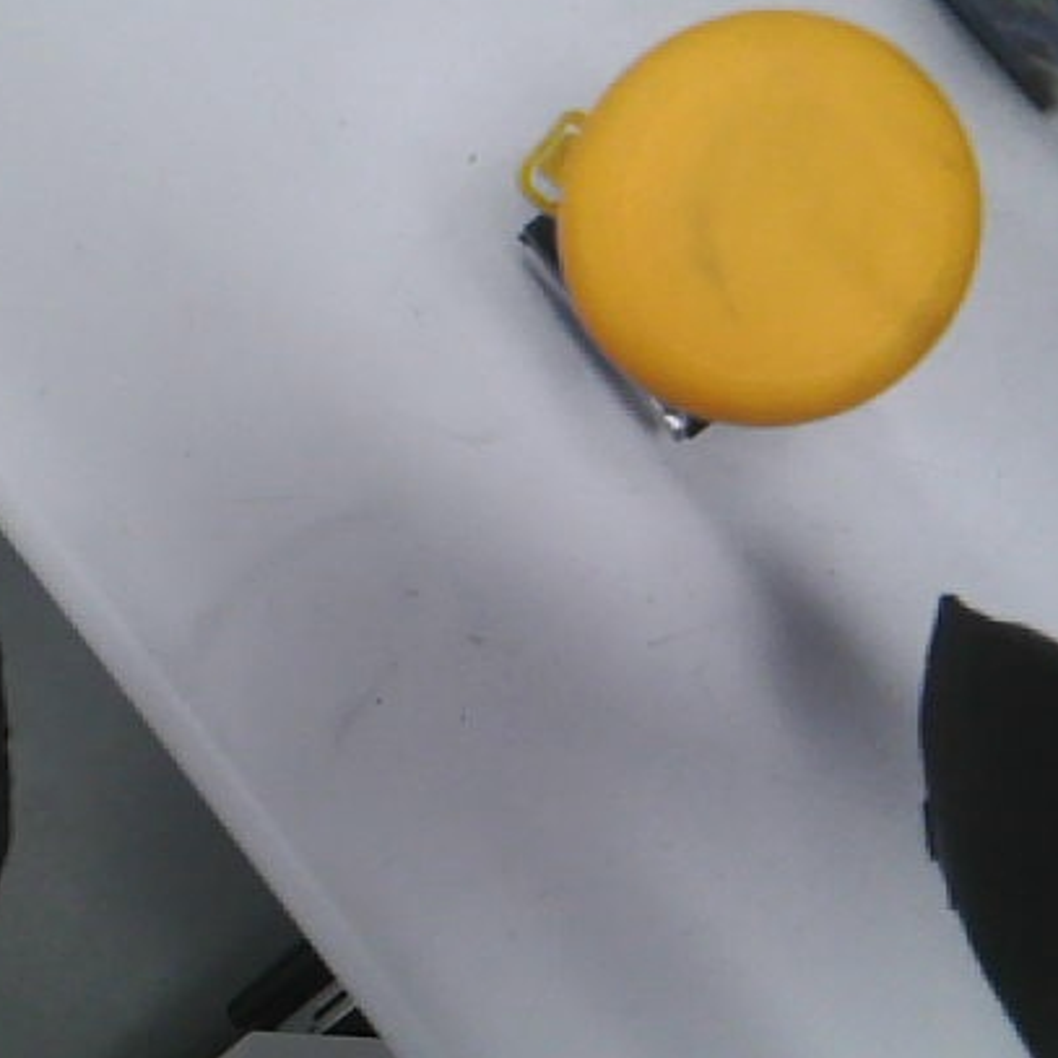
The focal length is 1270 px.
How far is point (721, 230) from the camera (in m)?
0.115
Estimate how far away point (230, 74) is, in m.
0.191
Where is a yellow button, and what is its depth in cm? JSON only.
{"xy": [768, 211], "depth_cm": 11.4}
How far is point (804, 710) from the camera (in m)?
0.188
